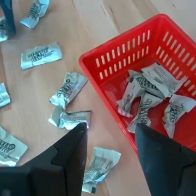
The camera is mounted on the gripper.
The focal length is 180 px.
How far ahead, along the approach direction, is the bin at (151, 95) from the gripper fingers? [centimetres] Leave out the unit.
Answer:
10.8
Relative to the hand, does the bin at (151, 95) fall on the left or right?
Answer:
right
